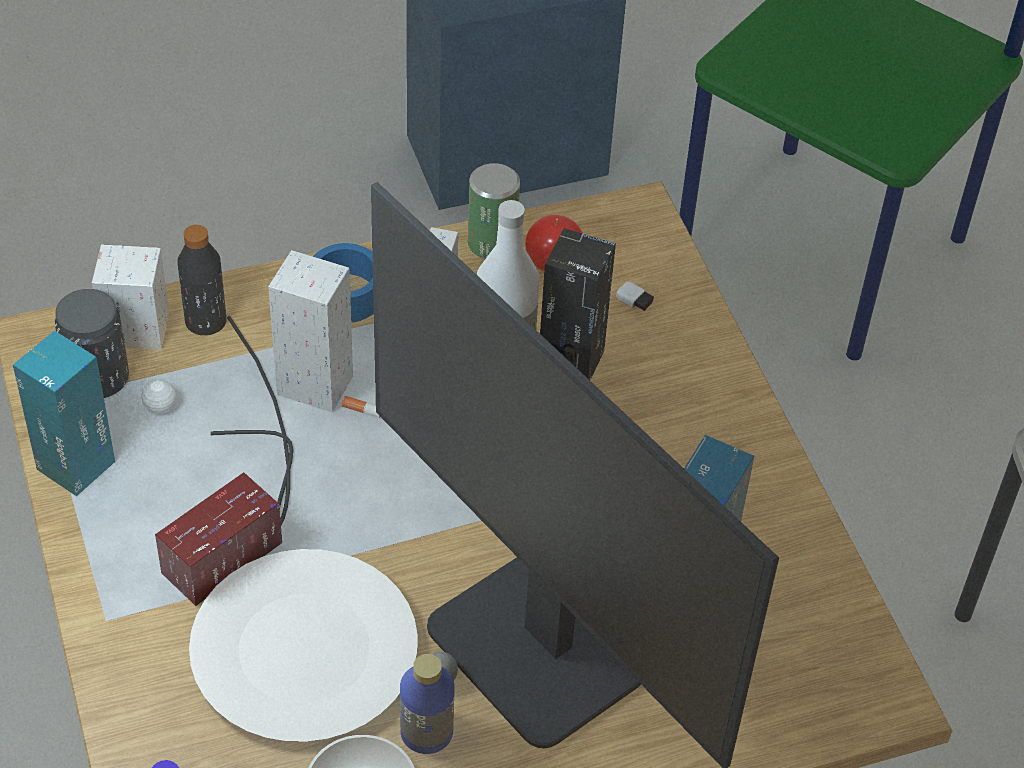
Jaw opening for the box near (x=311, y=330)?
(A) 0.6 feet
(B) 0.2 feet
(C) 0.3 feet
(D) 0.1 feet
C
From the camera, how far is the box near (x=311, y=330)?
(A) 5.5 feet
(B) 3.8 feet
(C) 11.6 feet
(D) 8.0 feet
D
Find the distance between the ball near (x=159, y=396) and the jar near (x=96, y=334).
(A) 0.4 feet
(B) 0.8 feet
A
